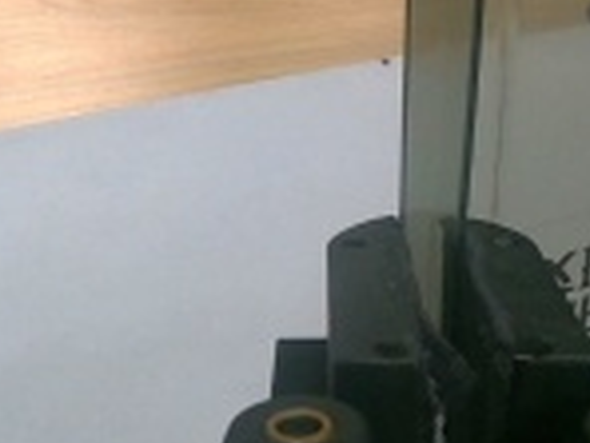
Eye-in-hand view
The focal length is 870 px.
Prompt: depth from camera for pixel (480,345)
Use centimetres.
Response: Somewhere near 8.7 centimetres.

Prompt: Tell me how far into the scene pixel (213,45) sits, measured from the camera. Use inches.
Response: Roughly 11.8 inches.

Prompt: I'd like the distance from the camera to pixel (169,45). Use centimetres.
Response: Roughly 29.5 centimetres.

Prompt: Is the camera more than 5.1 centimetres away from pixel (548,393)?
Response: yes

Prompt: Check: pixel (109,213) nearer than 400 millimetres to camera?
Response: yes

